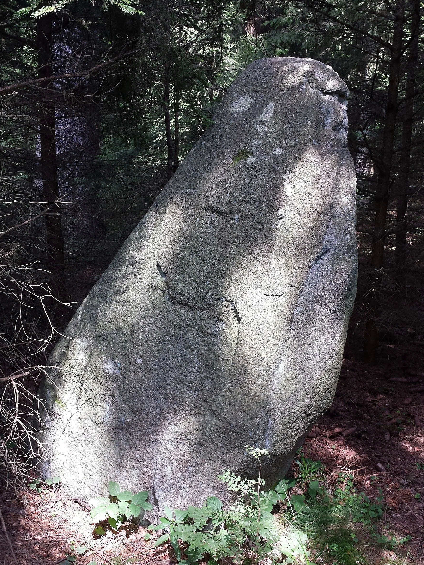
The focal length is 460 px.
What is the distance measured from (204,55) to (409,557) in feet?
16.6

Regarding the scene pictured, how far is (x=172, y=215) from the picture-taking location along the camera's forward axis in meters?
3.50

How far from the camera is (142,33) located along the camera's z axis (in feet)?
13.2

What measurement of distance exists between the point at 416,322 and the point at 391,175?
1.83 m

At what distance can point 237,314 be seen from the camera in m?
3.11

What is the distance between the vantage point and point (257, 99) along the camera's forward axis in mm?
3484

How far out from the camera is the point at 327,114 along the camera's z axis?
3.34m

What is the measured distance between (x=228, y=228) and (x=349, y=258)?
0.86 metres

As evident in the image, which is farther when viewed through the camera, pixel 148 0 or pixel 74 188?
pixel 74 188

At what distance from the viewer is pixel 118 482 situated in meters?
3.30

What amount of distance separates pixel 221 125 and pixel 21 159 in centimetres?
227

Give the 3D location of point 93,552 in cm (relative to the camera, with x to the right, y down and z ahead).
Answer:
(-78, 177, 301)

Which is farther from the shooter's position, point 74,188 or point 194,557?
point 74,188

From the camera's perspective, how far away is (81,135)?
530 cm

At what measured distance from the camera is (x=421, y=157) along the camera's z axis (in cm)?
569

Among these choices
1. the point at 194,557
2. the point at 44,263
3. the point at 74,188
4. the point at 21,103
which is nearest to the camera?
the point at 194,557

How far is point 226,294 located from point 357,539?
1924mm

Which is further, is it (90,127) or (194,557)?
(90,127)

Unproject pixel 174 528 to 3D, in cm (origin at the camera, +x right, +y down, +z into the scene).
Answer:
(-24, 160, 297)

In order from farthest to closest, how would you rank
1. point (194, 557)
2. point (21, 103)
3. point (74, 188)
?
1. point (74, 188)
2. point (21, 103)
3. point (194, 557)

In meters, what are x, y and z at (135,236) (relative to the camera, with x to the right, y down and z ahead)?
(-0.60, -0.36, 3.65)

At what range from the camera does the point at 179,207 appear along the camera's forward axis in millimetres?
3495

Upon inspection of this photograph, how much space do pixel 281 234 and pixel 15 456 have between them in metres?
2.33
